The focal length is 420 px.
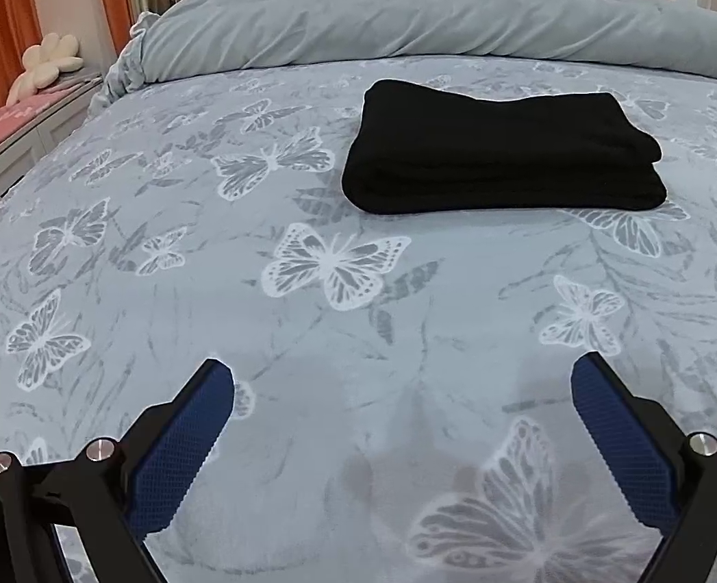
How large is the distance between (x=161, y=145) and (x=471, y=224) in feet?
1.609

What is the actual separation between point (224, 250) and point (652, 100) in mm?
683

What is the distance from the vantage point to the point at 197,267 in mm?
348

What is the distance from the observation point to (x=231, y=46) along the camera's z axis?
834 mm

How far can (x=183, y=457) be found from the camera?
0.091 m

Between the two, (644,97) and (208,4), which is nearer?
(644,97)

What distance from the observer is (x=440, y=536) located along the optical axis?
177 millimetres

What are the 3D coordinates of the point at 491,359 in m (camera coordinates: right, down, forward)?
(0.080, 0.043, 0.246)

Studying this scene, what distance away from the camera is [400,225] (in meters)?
0.355

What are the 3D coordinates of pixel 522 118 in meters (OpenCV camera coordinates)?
(0.166, -0.173, 0.380)

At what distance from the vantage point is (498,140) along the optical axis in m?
0.341

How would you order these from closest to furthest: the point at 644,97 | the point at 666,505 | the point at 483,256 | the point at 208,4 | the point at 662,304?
1. the point at 666,505
2. the point at 662,304
3. the point at 483,256
4. the point at 644,97
5. the point at 208,4

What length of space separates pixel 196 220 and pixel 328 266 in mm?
167

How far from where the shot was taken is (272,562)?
0.176m

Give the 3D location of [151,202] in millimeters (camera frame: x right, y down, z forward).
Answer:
(-245, -96, 444)

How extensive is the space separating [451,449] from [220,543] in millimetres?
133

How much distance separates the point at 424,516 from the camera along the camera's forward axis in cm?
18.6

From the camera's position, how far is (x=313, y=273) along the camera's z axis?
0.325m

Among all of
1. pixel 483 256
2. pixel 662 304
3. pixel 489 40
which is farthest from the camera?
pixel 489 40

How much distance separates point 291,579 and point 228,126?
23.21 inches

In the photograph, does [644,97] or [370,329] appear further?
[644,97]

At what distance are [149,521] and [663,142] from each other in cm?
60.2

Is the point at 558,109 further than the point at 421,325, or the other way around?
the point at 558,109
